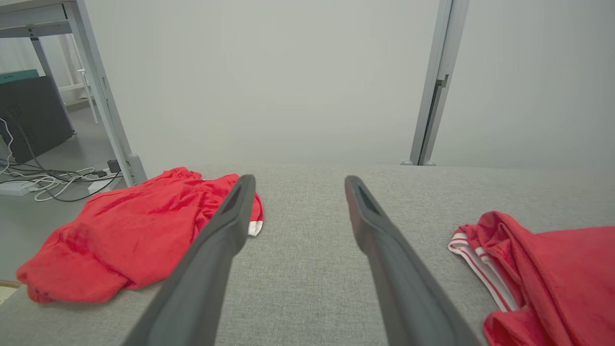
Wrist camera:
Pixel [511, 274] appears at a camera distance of 19 cm.
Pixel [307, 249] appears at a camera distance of 26 cm.
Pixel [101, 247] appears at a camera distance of 23 cm.
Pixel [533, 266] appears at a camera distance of 19 cm.
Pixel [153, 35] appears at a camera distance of 65 cm.
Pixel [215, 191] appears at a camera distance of 36 cm.
